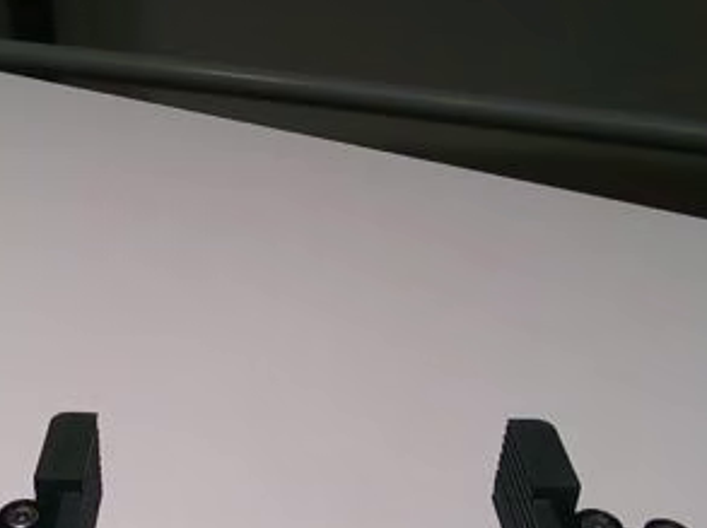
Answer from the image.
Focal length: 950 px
1. The spot at (556,114) vs the spot at (428,432), which is nearer the lens? Answer in JSON.
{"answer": "spot at (428,432)"}
2. The spot at (145,237) vs the spot at (228,485), which is nearer the lens? Answer in JSON.
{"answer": "spot at (228,485)"}
3. The spot at (235,177) vs the spot at (124,384), which is nearer the lens? Answer in JSON.
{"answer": "spot at (124,384)"}
4. Length of the straight line joining the spot at (633,235) and the spot at (124,384)? Use centimeters. Roughly is fine. Answer in JSON.
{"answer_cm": 21}
5. Range to the spot at (633,235)? Use centimeters. Roughly is fine. Answer in JSON.
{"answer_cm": 39}
